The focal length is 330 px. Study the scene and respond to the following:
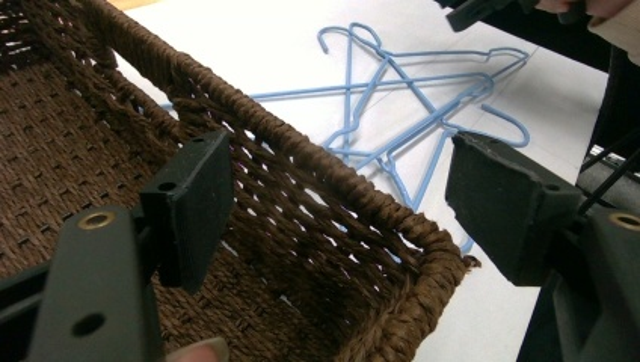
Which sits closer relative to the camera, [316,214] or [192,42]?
[316,214]

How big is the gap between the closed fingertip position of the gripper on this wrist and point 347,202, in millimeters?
17

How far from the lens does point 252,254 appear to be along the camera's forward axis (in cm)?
20.3

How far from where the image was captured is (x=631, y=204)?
45.68 inches

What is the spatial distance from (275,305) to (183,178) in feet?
0.449

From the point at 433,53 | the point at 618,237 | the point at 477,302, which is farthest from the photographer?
the point at 433,53

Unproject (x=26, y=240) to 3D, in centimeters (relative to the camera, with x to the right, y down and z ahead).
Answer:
(-17.5, 3.5, 19.4)

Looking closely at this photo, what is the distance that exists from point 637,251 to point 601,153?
1460mm

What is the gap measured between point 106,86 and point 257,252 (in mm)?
153

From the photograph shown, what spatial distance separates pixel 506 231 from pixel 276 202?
0.094 metres

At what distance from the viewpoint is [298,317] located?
0.192m

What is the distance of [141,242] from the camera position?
7.2 centimetres

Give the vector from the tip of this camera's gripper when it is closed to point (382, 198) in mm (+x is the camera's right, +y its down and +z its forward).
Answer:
(16, 10, 1)

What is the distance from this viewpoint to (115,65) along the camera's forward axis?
0.216 metres

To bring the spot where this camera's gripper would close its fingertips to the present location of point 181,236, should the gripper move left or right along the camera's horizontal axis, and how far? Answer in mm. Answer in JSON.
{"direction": "left", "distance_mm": 37}

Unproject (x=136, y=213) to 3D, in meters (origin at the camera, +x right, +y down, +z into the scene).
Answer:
(-0.044, 0.008, 0.078)

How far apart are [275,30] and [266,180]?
12.58 inches

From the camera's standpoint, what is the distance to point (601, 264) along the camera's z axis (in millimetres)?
62

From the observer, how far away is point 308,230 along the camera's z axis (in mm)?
142

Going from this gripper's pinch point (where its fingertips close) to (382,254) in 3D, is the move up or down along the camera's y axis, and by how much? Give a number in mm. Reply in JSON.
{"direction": "down", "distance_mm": 31}

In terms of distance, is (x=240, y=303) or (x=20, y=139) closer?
(x=240, y=303)

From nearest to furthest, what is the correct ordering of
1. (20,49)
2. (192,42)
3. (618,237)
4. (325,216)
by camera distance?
1. (618,237)
2. (325,216)
3. (20,49)
4. (192,42)

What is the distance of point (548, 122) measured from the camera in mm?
372

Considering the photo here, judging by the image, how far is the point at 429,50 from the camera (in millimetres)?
437

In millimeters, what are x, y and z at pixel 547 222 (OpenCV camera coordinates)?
(53, 10, 76)

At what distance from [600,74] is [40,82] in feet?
2.179

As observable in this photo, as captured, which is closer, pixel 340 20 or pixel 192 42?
pixel 192 42
